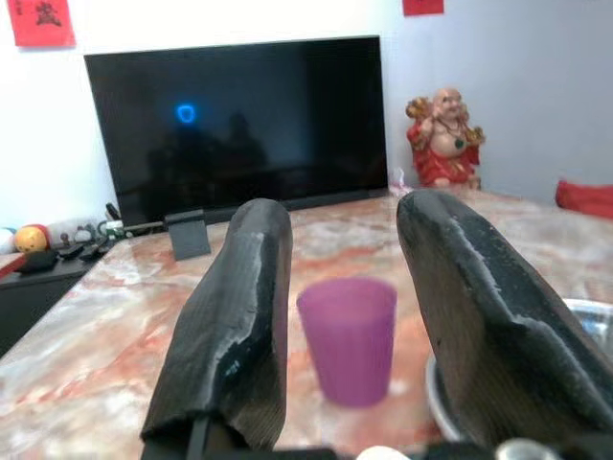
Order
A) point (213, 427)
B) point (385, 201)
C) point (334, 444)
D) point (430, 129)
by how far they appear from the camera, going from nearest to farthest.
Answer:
point (213, 427), point (334, 444), point (385, 201), point (430, 129)

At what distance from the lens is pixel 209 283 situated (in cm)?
6.6

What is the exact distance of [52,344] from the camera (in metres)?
0.460

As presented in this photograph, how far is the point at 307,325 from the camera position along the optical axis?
0.278 meters

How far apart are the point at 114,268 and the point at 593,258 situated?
2.500 feet

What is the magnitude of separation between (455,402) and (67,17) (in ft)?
5.588

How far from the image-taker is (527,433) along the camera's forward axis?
0.214ft

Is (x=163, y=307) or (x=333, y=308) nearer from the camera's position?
(x=333, y=308)

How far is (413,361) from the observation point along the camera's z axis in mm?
344

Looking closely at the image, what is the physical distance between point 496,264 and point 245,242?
0.044 metres

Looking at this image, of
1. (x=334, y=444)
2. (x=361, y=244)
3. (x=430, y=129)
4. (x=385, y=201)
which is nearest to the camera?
(x=334, y=444)

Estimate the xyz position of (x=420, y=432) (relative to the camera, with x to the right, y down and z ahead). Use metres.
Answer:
(0.082, 0.144, 0.268)

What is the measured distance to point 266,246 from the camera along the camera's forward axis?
0.234 ft

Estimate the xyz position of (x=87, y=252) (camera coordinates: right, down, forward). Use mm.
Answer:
(-762, 91, 1356)

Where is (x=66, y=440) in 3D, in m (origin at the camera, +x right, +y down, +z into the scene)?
(-0.186, 0.168, 0.303)

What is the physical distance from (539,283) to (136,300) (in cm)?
57.7

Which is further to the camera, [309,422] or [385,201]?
[385,201]

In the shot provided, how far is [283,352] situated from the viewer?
68mm

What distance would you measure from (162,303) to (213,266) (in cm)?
50.7

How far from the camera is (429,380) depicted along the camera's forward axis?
27.0cm

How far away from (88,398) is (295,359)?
19.3 centimetres

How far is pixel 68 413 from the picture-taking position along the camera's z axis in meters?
0.335

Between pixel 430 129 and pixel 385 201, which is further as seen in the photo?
pixel 430 129
